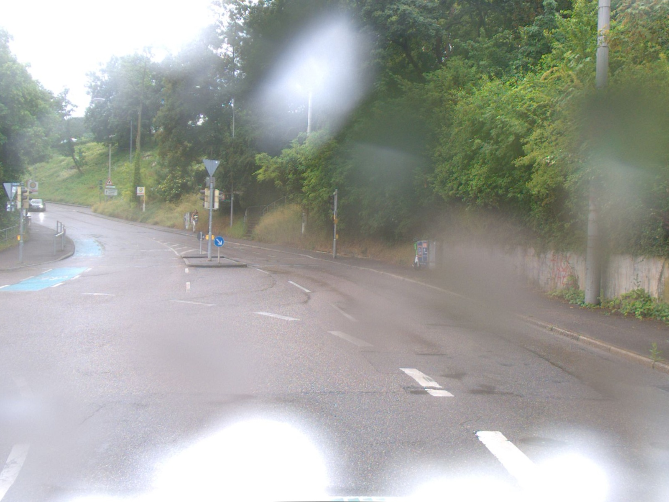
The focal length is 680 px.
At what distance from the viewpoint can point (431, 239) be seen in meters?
27.0

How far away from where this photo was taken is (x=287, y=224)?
44253 millimetres

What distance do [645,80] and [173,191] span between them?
193 ft

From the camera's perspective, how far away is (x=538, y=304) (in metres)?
15.2

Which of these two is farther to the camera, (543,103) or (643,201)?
(543,103)

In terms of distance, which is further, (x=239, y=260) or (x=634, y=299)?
(x=239, y=260)

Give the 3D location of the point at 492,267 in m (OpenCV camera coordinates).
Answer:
(5.22, 0.51, 22.41)

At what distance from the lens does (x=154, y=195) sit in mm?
74537

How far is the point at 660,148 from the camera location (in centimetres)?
1176

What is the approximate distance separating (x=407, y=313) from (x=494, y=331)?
8.98ft

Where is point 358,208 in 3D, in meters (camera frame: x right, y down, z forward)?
(1.27, -2.15, 35.50)

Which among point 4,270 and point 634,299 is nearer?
point 634,299

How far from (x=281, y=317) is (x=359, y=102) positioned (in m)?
20.7

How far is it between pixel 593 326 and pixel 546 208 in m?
6.70

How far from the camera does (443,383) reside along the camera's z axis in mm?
7601

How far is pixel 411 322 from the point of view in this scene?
12911 millimetres

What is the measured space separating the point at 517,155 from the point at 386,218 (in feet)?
42.9

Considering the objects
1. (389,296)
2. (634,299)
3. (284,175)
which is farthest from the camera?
(284,175)

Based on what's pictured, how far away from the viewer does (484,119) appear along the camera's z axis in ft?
63.1

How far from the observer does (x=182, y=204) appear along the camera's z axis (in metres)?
64.1

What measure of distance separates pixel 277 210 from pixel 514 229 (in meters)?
28.9

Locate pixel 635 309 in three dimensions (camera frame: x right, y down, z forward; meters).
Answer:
(6.14, 1.14, 13.83)

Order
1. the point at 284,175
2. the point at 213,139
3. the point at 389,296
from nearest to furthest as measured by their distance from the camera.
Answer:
1. the point at 389,296
2. the point at 284,175
3. the point at 213,139
